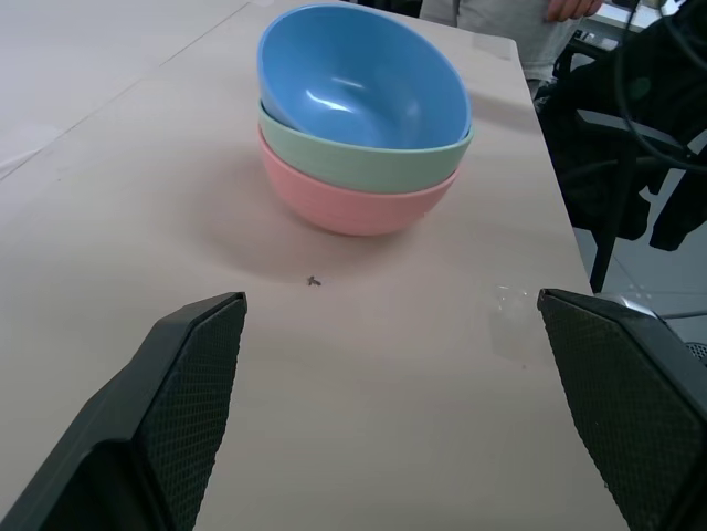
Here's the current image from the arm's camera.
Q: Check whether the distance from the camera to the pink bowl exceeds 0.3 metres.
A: no
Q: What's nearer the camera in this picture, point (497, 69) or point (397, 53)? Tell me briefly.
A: Point (397, 53), it seems.
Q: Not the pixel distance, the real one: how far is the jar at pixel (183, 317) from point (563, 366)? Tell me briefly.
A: I can't spot any jar.
